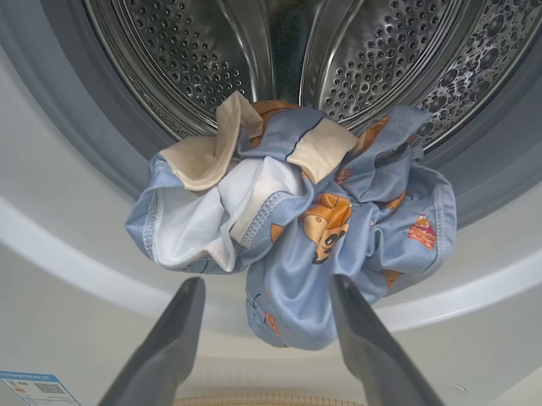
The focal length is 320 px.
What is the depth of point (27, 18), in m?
0.137
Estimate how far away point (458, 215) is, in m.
0.201
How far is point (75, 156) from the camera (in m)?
0.185
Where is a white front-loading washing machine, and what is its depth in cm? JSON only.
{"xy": [40, 160], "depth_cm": 18.3}
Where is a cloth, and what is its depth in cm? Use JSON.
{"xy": [301, 203], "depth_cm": 15.8}
